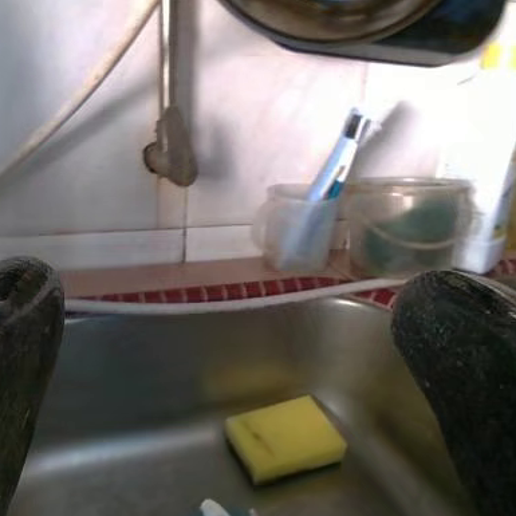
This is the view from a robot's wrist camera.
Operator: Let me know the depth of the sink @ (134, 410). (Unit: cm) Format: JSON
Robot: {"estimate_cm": 49.4}
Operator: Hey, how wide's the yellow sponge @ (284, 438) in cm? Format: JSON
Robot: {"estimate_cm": 6.7}
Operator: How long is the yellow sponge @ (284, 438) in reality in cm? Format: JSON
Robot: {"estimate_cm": 10.0}
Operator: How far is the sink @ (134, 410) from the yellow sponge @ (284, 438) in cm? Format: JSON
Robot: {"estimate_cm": 14.3}
